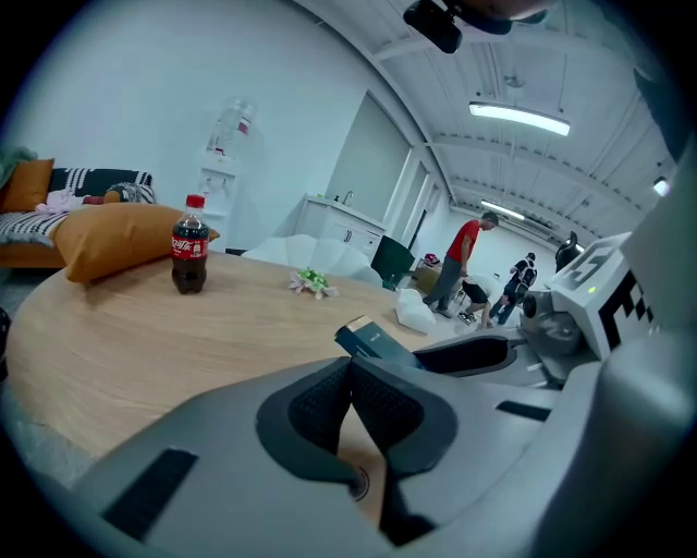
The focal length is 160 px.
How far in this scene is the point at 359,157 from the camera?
1901mm

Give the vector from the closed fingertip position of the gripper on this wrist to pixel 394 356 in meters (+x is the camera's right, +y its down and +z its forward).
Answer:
(0.032, 0.013, 0.021)

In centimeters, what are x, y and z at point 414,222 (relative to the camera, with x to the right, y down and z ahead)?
(155.0, -132.0, 360.9)

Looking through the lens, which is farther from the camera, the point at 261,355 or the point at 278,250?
the point at 278,250

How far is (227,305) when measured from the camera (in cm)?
23.8

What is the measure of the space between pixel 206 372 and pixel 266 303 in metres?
0.166

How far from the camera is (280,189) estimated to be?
1406 millimetres

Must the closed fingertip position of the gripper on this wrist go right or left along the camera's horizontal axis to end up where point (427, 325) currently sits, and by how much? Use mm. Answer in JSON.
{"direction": "right", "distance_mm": 197}

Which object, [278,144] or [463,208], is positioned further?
[463,208]

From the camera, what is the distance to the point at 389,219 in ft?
9.467

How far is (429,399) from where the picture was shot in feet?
0.181

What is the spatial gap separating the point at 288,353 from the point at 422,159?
3.832 meters

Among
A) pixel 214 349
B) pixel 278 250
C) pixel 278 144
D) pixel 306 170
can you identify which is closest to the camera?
pixel 214 349

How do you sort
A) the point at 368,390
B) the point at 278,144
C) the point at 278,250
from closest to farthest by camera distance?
the point at 368,390 → the point at 278,250 → the point at 278,144

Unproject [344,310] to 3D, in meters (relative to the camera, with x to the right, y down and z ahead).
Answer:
(-0.008, 0.072, 0.378)

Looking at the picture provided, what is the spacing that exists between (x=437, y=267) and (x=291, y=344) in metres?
3.530

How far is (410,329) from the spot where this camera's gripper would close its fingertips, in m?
0.333

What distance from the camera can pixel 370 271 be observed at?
43.71 inches

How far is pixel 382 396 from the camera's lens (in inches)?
2.83

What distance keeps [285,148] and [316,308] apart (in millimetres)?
1638

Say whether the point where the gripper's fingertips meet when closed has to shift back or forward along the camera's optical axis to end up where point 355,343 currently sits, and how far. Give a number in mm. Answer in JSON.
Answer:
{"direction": "forward", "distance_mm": 22}

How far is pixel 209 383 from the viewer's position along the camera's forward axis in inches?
4.83

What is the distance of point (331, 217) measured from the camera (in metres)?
1.422

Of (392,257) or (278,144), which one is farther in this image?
(392,257)

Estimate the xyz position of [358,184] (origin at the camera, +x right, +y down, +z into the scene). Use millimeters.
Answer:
(148, -1314, 2111)

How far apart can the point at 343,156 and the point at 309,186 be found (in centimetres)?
64.6

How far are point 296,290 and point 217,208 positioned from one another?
1068 mm
